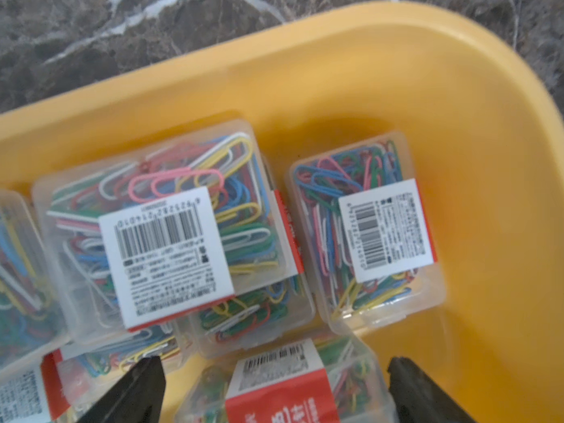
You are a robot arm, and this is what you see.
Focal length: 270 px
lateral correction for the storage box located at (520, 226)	right
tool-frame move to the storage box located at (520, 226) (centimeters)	right 8, up 5 and forward 1
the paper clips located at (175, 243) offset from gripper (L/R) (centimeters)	left 3
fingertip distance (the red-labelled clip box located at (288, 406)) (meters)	0.03
